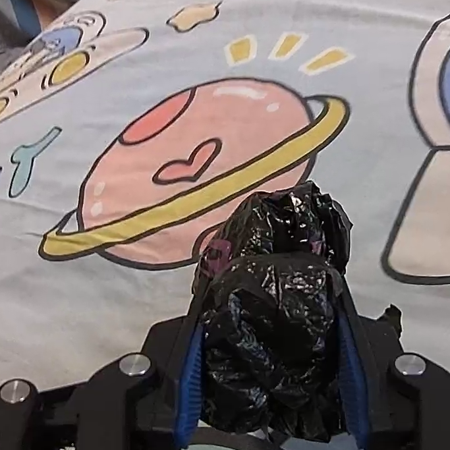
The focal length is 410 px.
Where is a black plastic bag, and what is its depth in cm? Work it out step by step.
Position in the image: (275, 260)
Opposite edges: (201, 309), (338, 312)
Apparent size = √((338 - 201)² + (312 - 309)²) = 137 px
Physical size ≈ 3.6 cm
Depth = focal length · physical size / apparent size = 410 · 3.6 / 137 = 10.8 cm
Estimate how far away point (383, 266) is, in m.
0.183
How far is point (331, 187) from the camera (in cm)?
21.9
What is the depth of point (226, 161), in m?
0.246
